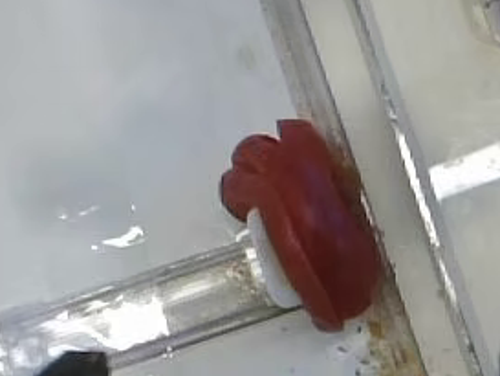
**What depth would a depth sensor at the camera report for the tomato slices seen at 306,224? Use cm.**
Looks like 32.6 centimetres.

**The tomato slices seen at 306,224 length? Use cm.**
Maybe 8.0 centimetres.

